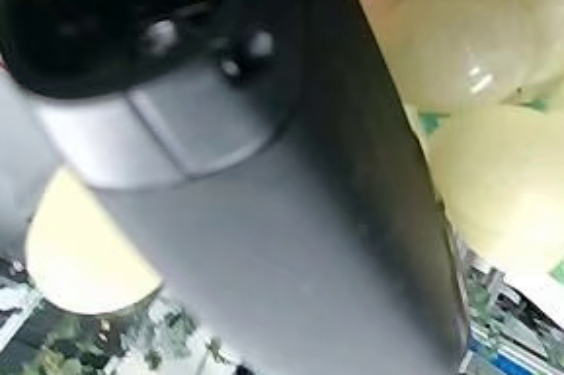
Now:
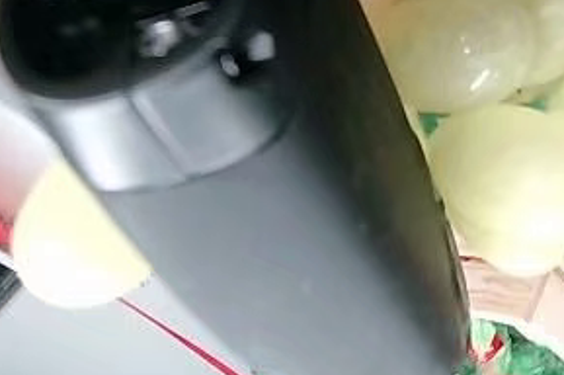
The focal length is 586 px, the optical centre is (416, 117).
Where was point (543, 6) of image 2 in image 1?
moved
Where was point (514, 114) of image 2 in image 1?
moved
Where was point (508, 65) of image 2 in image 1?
moved
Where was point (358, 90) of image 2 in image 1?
on the gripper
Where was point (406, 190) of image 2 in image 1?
on the gripper
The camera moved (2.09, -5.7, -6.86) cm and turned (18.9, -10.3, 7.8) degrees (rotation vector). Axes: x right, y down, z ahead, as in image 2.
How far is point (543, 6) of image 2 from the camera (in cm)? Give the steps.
In image 1: it moved, so can't triangulate
Depth ~ 10.2 cm
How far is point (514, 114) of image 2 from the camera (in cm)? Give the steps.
In image 1: it moved, so can't triangulate
Depth ~ 9.7 cm
